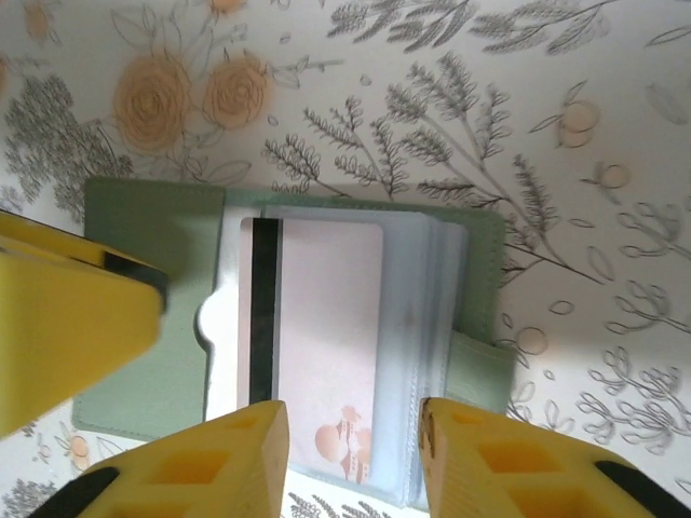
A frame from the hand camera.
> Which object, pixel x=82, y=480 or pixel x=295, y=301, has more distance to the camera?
pixel x=295, y=301
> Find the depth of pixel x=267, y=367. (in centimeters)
15.0
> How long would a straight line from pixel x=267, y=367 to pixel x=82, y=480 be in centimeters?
9.0
